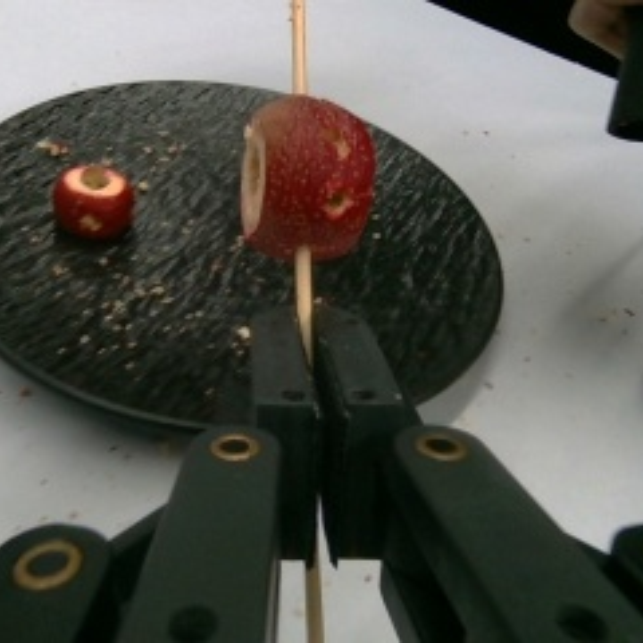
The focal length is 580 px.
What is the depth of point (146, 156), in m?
0.26
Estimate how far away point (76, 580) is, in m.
0.06
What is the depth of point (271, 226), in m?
0.09
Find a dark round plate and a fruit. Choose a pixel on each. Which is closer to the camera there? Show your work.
Dark round plate: pixel (116, 317), depth ≈ 18.7 cm
Fruit: pixel (309, 154), depth ≈ 8.3 cm
Depths: 8.3 < 18.7
Closer to the camera: fruit
